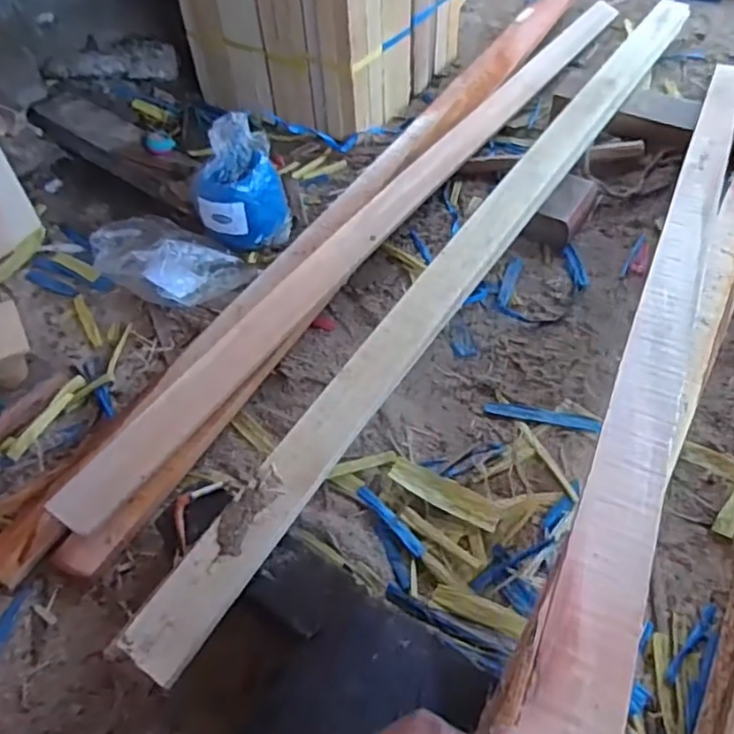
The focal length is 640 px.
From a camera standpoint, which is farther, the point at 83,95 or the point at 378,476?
the point at 83,95

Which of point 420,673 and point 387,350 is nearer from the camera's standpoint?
point 420,673

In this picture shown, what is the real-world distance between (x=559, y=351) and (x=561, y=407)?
120 mm

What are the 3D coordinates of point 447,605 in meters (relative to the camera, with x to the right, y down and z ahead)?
(0.109, 0.315, 0.857)

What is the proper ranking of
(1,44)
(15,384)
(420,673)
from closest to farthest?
(420,673), (15,384), (1,44)

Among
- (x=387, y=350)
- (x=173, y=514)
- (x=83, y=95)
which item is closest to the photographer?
(x=173, y=514)

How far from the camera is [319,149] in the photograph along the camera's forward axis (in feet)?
5.170

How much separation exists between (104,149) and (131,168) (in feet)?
0.255

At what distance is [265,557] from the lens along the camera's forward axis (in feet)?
2.653

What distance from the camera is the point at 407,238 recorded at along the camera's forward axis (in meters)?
1.327

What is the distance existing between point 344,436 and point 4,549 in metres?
0.501

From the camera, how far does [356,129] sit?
1.524 meters

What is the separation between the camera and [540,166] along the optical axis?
1238 millimetres

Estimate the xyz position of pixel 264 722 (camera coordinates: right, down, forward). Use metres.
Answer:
(-0.094, 0.332, 0.617)

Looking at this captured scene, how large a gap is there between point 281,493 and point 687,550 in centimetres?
58.2

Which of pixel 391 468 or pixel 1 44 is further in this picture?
pixel 1 44

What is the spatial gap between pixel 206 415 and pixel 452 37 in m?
1.293

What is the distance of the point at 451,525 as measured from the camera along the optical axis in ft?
3.048

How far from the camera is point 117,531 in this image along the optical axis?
0.922m

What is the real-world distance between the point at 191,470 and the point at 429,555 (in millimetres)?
382

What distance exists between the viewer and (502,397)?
1.099 metres

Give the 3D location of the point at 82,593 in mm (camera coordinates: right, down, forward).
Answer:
(-380, 304, 894)

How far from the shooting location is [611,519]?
58.5 centimetres
